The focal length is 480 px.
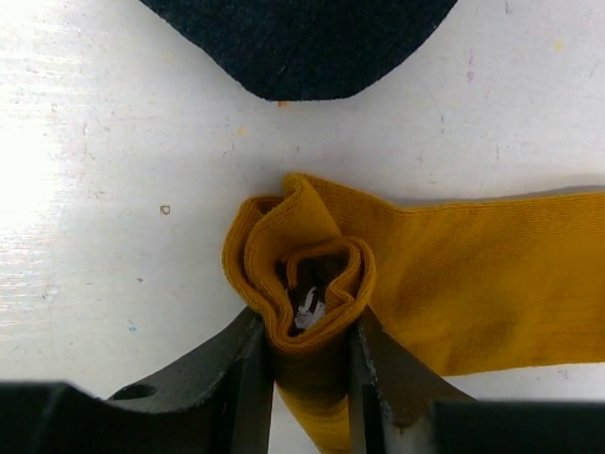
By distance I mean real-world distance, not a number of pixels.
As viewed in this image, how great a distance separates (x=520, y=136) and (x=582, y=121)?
0.083ft

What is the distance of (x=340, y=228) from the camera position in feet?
0.480

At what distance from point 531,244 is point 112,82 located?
14.4cm

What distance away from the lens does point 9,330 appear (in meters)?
0.137

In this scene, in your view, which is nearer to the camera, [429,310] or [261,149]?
[261,149]

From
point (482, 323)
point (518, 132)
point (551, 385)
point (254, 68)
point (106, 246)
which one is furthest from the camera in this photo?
point (551, 385)

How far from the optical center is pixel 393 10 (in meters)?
0.113

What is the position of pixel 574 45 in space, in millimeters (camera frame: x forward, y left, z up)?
(147, -86, 57)

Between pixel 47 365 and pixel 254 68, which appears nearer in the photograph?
pixel 254 68

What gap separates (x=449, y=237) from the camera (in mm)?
161

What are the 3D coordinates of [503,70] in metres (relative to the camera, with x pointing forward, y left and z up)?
(0.145, -0.061, 0.048)

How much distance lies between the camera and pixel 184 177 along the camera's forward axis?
0.435 ft

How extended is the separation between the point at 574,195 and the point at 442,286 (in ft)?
0.189

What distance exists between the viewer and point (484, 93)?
14.6cm

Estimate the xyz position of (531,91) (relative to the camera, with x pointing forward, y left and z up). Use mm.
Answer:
(150, -73, 43)

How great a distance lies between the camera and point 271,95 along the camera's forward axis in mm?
117

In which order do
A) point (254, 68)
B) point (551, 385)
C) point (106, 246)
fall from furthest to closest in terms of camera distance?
point (551, 385), point (106, 246), point (254, 68)

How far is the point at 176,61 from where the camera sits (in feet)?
0.396

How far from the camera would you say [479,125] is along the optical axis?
150mm

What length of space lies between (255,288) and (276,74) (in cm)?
5.4

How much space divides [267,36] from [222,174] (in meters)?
0.040

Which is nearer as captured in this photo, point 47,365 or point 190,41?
point 190,41

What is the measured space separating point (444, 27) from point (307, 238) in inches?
2.77
